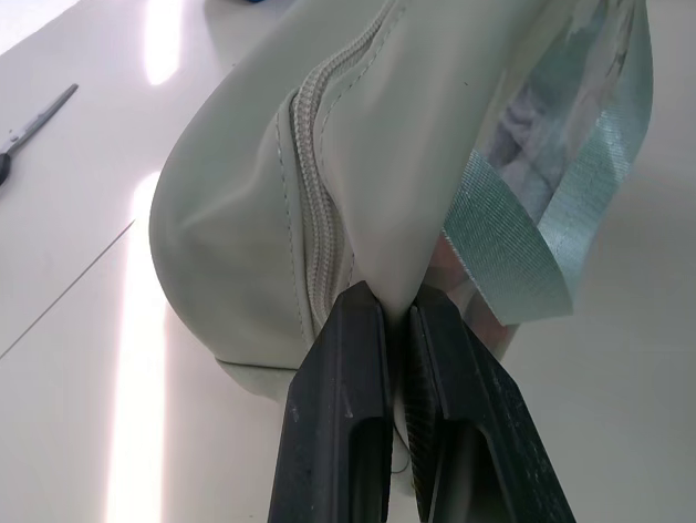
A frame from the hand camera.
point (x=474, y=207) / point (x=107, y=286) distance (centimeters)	27.4
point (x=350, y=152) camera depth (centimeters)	8.7
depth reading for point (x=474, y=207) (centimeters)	9.5
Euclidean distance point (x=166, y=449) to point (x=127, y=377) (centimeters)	5.3
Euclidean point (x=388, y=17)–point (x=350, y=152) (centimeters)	3.5
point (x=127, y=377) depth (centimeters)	24.7
